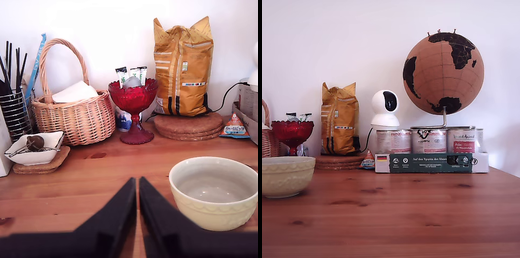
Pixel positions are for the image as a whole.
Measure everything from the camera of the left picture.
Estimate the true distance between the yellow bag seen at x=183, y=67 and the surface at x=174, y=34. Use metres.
Close to 0.076 m.
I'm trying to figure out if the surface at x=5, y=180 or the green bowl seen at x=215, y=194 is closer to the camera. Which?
The green bowl seen at x=215, y=194 is nearer the lens.
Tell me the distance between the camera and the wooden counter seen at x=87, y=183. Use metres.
Depth: 0.454 m.
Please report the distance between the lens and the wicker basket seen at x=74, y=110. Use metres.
Approximately 0.551 m.
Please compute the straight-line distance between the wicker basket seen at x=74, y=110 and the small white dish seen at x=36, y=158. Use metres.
About 0.134 m apart.
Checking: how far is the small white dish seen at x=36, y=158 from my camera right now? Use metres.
Its depth is about 0.484 m.
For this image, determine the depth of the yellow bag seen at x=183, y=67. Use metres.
About 0.566 m.
